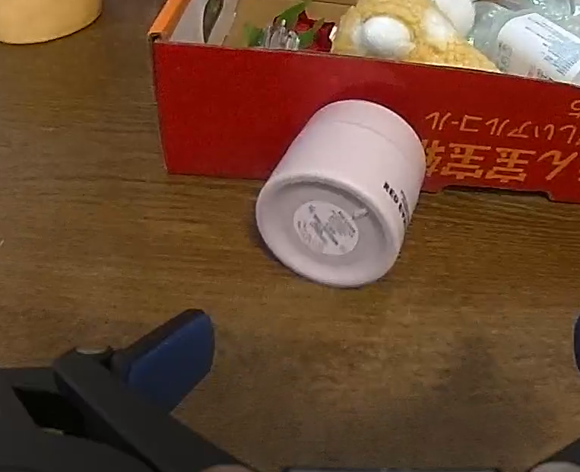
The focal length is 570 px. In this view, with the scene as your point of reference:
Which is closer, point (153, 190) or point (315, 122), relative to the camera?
point (315, 122)

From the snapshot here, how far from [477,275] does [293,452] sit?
0.112m

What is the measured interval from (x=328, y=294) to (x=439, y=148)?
0.084m

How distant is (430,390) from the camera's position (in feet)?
0.635

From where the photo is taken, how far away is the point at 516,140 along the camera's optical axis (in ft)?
0.786

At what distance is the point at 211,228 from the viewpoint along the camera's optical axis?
0.246 m

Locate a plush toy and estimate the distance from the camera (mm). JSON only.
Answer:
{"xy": [424, 25], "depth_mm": 253}

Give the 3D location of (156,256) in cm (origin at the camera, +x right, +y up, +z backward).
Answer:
(-5.6, -0.9, -23.3)

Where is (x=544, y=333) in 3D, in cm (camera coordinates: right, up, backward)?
(10.1, -4.1, -21.0)

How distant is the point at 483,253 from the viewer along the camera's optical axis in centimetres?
24.2

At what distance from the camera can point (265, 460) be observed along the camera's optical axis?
0.173m

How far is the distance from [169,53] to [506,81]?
14.0 cm

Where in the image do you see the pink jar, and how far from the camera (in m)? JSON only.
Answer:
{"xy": [344, 204], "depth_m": 0.196}

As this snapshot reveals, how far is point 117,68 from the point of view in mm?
340

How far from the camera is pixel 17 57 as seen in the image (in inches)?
13.65

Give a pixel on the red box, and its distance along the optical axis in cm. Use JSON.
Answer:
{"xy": [462, 151], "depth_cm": 24.7}

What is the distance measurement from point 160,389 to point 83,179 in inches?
6.82

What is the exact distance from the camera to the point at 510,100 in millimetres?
223

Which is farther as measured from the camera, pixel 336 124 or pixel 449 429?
pixel 336 124

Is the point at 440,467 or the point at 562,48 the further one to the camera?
the point at 562,48
